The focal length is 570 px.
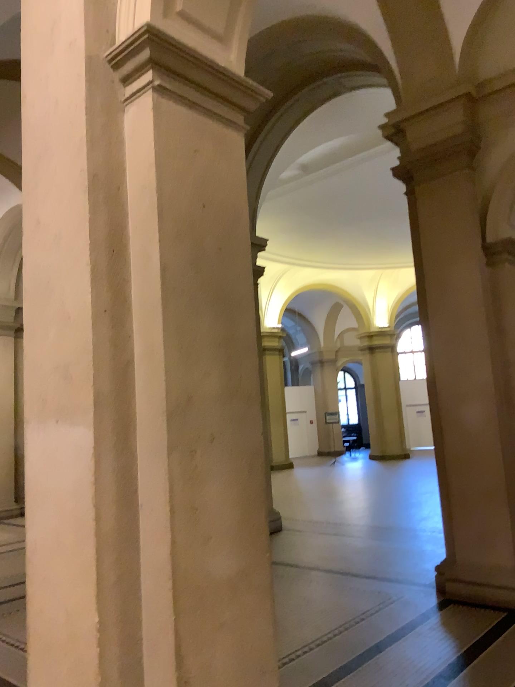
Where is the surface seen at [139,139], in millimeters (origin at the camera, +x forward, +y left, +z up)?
(2281, 468, 786)

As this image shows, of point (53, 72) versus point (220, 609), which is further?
point (53, 72)

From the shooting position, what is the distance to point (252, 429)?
2.38m

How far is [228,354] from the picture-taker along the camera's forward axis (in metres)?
2.36

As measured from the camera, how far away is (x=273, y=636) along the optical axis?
7.65ft

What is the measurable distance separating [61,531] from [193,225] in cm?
130

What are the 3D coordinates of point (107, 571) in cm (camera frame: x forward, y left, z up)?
(200, 52, -83)

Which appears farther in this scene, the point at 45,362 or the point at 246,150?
the point at 246,150

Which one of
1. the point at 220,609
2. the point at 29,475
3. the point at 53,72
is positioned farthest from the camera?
the point at 53,72

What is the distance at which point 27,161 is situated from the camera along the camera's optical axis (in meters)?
2.44

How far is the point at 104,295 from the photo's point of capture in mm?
2174

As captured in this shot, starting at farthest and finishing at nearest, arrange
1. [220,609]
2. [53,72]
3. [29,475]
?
[53,72]
[29,475]
[220,609]

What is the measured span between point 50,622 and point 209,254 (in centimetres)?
157

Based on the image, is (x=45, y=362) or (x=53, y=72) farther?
(x=53, y=72)

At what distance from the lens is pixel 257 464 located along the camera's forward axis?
2.39 m

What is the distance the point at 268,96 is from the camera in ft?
8.82

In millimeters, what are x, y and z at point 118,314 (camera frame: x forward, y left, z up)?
(2172, 527, 84)

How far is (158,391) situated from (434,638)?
322 centimetres

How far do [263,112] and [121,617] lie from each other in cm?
223

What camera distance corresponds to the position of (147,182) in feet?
7.41

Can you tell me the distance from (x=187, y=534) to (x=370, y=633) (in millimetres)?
2850

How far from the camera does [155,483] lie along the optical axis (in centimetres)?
215

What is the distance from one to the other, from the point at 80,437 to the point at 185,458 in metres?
0.41
